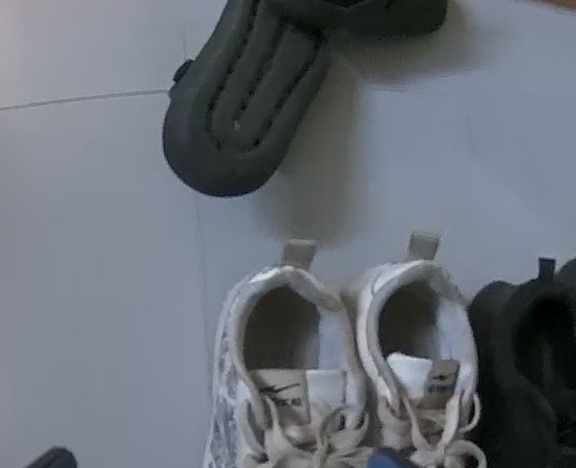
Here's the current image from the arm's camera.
**Question:** Depth comparison between the surface at <99, 75> and the surface at <227, 190>: which is farther?
A. the surface at <227, 190>
B. the surface at <99, 75>
**Answer:** B. the surface at <99, 75>

**Question:** The surface at <385, 217> and the surface at <36, 419>: which is further from the camera?
A. the surface at <385, 217>
B. the surface at <36, 419>
**Answer:** A. the surface at <385, 217>

**Question:** So how far away from us is the surface at <420, 316> in this picture?
A. 418 millimetres
B. 832 millimetres
**Answer:** A. 418 millimetres

**Question:** Compute the norm of the vector from the surface at <36, 419> to the surface at <99, 75>.
A. 511 millimetres
B. 350 millimetres
**Answer:** B. 350 millimetres

**Question:** depth of the surface at <427, 337>
A. 681 millimetres
B. 421 millimetres
**Answer:** B. 421 millimetres

**Question:** Could you estimate how far the surface at <47, 13> is from the camera?
A. 575 millimetres
B. 1146 millimetres
C. 289 millimetres
D. 2284 millimetres
**Answer:** A. 575 millimetres

